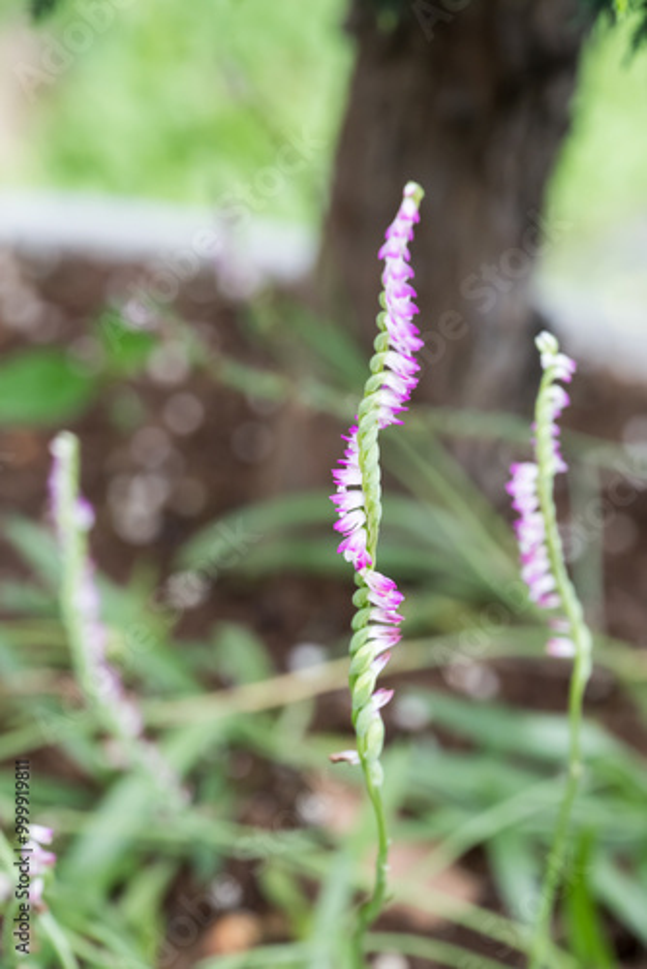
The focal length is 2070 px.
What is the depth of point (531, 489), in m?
0.45
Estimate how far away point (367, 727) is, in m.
0.40
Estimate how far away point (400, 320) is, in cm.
37.6
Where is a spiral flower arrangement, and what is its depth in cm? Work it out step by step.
Location: (367, 514)
Edges: (361, 944), (413, 183)
Size in the image = √((413 − 361)² + (944 − 183)²) = 763 px
Real size ≈ 14.0 cm
Distance from the camera = focal length × real size ÷ size in the image = 2070 × 14.0 ÷ 763 = 38.0 cm
